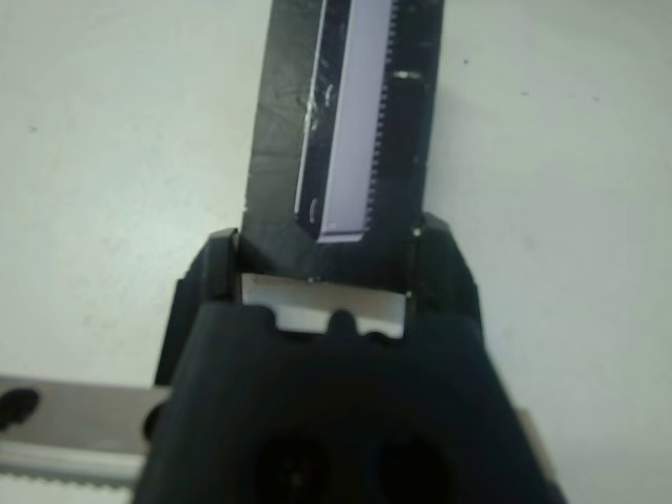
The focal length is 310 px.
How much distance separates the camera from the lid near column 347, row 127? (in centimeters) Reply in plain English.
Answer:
From where the picture was taken, the lid near column 347, row 127 is about 10.0 centimeters away.
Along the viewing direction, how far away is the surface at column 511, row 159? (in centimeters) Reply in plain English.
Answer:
The surface at column 511, row 159 lies at roughly 13.7 centimeters from the camera.
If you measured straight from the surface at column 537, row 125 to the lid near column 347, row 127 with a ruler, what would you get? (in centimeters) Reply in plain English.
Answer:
The distance from the surface at column 537, row 125 to the lid near column 347, row 127 is 10.2 centimeters.
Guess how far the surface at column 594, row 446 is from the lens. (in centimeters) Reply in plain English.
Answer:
The z-distance from the camera to the surface at column 594, row 446 is 10.3 centimeters.
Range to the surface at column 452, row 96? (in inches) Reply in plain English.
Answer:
Relative to the camera, the surface at column 452, row 96 sits at a depth of 5.8 inches.
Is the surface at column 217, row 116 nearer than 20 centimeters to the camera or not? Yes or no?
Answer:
yes
